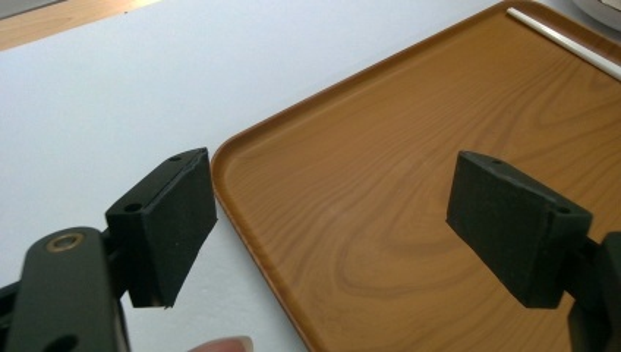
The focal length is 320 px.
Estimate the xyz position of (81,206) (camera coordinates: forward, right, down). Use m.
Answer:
(0.219, -0.160, 0.021)

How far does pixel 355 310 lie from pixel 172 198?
0.458 ft

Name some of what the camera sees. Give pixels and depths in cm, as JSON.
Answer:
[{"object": "wooden tray", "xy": [409, 191], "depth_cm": 22.4}]

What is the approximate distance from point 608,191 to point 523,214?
219 mm

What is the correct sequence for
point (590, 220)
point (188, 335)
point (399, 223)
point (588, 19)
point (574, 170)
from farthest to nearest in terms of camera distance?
point (588, 19), point (574, 170), point (399, 223), point (188, 335), point (590, 220)

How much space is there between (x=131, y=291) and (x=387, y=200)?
0.571ft

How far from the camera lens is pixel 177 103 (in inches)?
10.58

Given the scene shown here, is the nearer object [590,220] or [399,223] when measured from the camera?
[590,220]

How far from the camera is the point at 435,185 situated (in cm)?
22.6

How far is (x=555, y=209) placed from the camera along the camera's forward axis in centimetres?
7.0

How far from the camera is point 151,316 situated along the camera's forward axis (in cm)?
18.4

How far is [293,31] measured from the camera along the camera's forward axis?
320 millimetres

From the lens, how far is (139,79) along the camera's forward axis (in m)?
0.282

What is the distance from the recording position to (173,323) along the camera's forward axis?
0.599 ft

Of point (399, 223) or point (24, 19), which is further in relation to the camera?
point (24, 19)

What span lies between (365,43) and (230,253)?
0.234 meters

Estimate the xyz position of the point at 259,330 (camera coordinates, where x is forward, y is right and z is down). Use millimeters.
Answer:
(181, -29, 88)

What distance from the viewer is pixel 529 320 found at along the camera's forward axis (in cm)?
18.2
